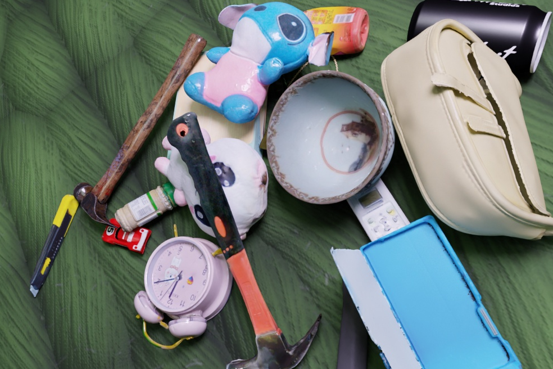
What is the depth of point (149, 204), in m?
0.745
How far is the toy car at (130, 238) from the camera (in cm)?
79.2
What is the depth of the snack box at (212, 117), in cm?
79.3
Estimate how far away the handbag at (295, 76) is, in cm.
74.6
